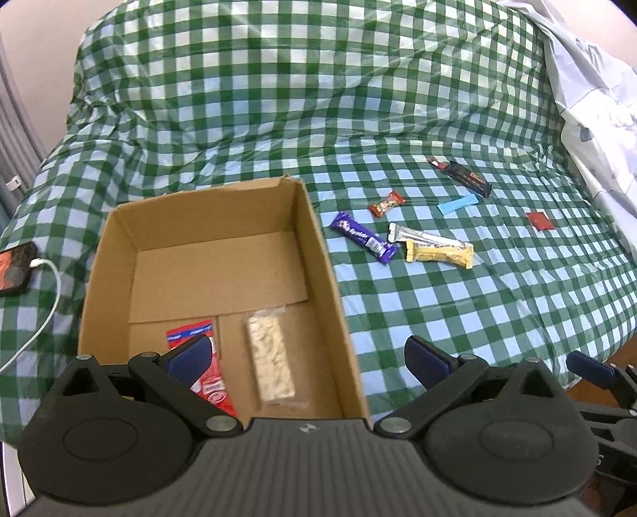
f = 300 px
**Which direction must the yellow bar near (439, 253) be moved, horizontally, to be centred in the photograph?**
left

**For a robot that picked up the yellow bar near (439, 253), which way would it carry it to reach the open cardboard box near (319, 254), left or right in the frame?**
left

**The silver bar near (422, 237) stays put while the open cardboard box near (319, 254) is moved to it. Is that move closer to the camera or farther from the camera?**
farther

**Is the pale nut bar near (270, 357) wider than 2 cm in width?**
yep

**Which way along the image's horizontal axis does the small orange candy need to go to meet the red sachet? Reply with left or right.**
right

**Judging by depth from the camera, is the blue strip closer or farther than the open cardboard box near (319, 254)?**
farther

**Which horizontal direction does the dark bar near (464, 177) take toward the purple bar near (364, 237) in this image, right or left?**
left

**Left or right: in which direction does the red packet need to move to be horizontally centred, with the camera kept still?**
right

